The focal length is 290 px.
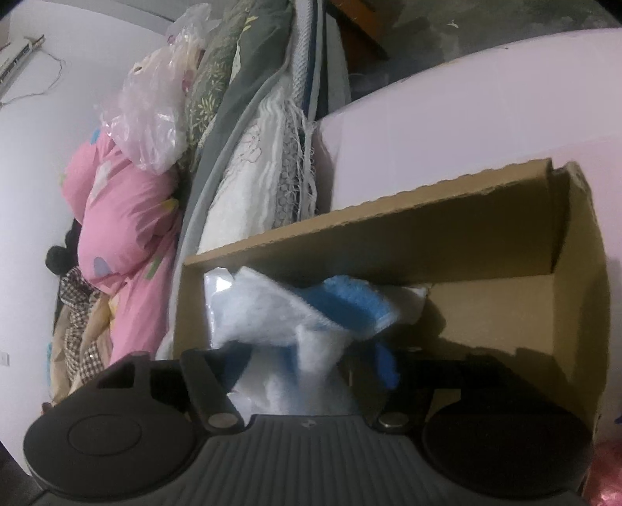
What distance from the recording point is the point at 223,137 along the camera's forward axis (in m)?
0.309

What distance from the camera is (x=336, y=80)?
0.529m

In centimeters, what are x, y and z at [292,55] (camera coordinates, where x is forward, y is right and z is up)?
(37.6, -2.7, 30.4)

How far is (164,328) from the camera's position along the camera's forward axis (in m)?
0.341

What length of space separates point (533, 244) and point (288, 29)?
19.86 inches

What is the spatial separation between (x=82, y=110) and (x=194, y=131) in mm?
2349

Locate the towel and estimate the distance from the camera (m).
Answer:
[295,323], 0.111 m

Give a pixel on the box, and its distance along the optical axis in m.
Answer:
(389, 229), 0.085 m

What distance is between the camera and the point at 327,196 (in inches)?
10.87

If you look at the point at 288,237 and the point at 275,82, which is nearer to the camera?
the point at 288,237

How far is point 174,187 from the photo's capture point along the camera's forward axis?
469 mm

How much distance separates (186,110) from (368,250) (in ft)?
1.422

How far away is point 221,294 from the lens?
14.1 centimetres

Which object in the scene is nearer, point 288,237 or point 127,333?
point 288,237

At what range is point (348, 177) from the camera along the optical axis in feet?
0.839

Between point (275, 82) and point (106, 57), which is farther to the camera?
point (106, 57)

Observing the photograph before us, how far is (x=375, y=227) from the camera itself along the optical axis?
86 millimetres

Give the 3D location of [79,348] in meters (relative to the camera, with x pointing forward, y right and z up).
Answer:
(0.398, -0.433, -0.173)

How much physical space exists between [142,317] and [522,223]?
1.336 feet
